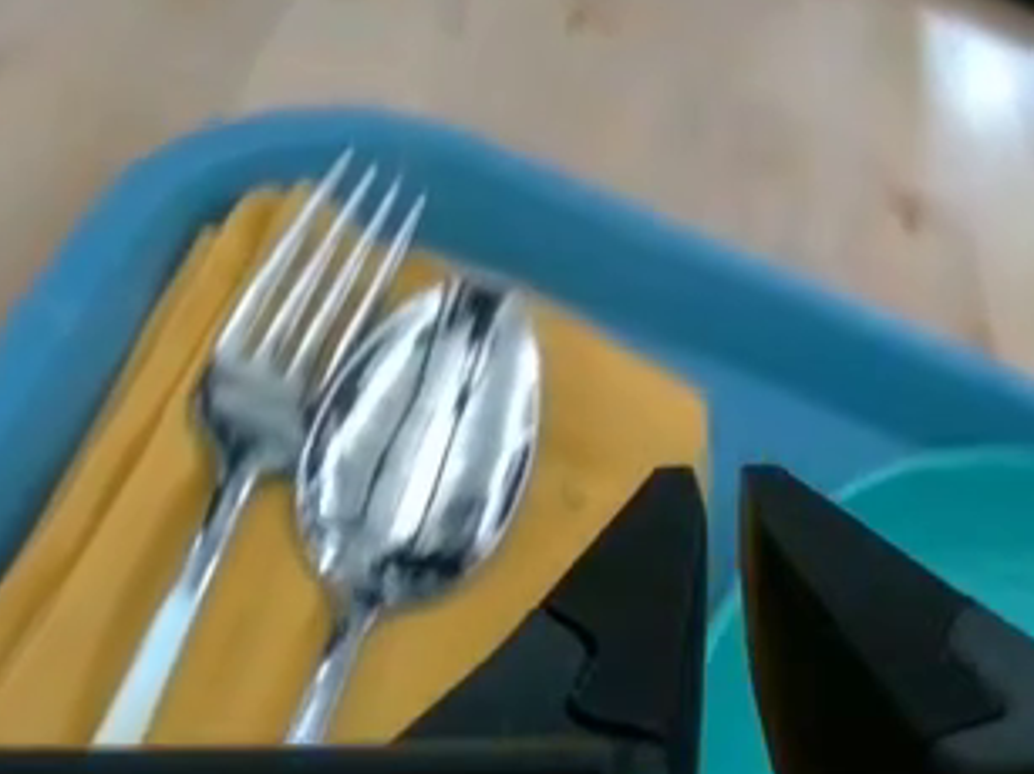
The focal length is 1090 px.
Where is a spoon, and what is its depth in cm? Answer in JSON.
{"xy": [422, 432], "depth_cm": 19.5}
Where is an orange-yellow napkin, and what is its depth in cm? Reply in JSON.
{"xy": [28, 674], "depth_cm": 15.5}
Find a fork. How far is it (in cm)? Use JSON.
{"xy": [257, 381], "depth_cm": 20.1}
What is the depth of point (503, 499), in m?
0.197
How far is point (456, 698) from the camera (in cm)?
6.3
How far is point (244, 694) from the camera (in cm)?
17.0
